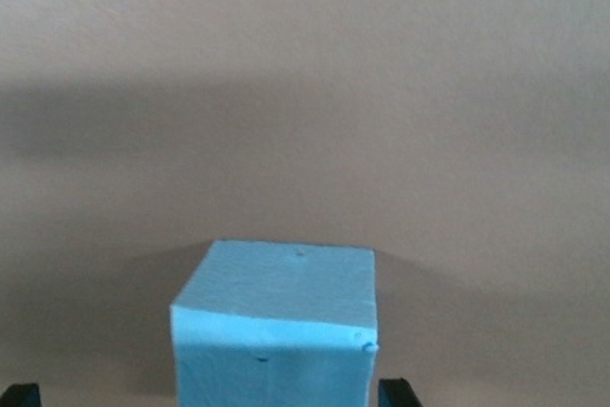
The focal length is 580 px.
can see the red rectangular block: false
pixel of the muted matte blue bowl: muted matte blue bowl not visible
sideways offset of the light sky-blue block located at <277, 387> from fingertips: right by 1.9 cm
